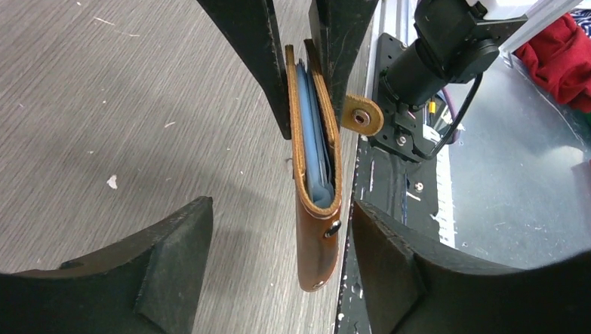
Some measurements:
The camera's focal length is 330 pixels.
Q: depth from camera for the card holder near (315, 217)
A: 8.9 centimeters.
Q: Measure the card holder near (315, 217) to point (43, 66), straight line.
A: It's about 26.0 centimeters.
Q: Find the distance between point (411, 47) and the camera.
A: It's about 36.9 centimeters away.
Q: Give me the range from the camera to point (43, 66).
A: Approximately 23.7 centimeters.
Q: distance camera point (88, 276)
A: I'd estimate 5.7 centimeters.
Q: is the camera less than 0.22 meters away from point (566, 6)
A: No.
